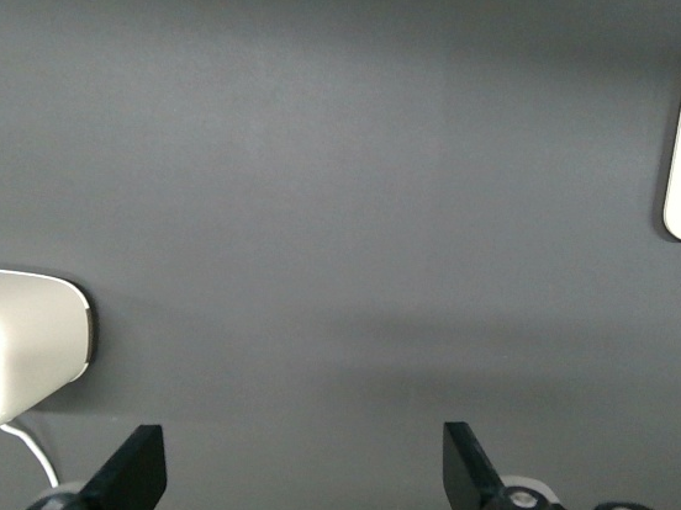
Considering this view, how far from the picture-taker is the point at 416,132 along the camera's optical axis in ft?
1.811

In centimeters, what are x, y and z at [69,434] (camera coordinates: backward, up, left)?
(-60.5, -23.4, 35.3)

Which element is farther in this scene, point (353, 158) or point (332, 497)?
point (332, 497)

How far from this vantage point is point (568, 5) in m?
0.533

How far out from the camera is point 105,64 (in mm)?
546

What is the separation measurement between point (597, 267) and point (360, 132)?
32.4 centimetres

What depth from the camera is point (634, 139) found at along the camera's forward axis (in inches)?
21.65

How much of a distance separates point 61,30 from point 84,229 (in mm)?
226

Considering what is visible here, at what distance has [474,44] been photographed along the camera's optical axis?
53.9 cm

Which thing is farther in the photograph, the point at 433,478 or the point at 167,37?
the point at 433,478

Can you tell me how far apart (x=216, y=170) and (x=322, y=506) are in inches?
17.73

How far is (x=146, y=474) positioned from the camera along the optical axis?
0.134m

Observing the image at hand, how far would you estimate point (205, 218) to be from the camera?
56.8 cm

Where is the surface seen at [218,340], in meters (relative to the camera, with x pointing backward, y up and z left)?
(-0.586, -0.106, 0.150)

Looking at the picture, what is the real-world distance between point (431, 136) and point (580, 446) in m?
0.432

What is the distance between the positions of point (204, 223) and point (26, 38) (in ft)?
0.937

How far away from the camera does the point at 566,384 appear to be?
588mm

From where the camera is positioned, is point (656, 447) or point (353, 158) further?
point (656, 447)

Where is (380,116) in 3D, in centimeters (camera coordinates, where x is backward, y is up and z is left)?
(-55.0, 15.7, -4.6)

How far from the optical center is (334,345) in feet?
1.920

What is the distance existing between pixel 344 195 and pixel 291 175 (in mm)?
66
